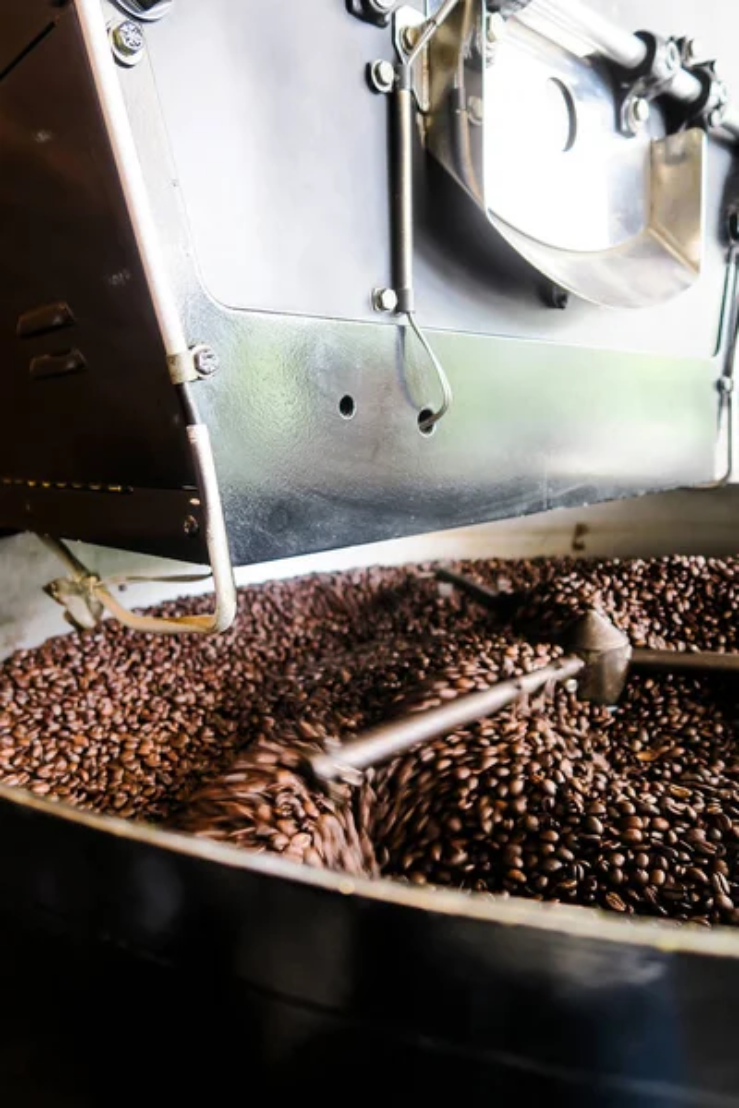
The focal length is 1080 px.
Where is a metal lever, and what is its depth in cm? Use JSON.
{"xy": [429, 724], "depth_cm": 73.9}
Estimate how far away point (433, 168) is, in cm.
77.9
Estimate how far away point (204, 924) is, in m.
0.452
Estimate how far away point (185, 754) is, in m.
0.836
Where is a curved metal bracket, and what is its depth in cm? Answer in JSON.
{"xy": [100, 597], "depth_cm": 86.7}
